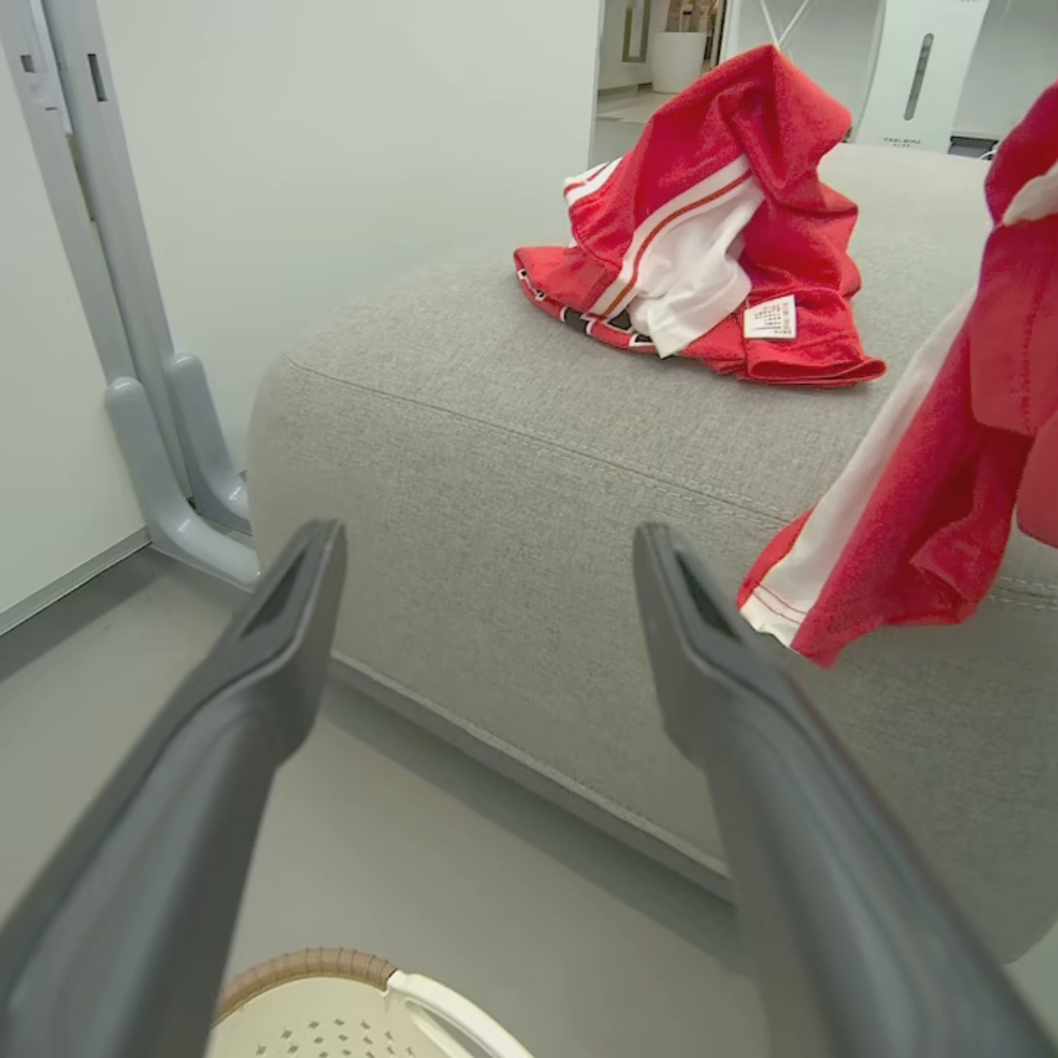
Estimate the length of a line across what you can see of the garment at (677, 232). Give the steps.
Actual size ≈ 20.2 cm
Opposite edges: (514, 254), (855, 209)
Size in pixels = √((855 - 514)² + (254 - 209)²) = 344 px
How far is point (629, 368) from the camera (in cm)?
40.0
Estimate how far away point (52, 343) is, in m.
0.60
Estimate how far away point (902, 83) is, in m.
2.26
